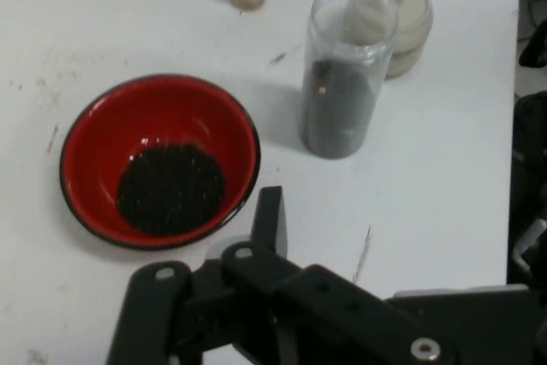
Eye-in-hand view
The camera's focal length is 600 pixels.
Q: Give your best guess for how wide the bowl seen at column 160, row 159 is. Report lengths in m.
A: 0.152 m
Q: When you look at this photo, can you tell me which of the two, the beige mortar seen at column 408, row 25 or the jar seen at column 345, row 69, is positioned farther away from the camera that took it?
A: the beige mortar
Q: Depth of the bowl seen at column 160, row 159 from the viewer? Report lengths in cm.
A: 53.4 cm
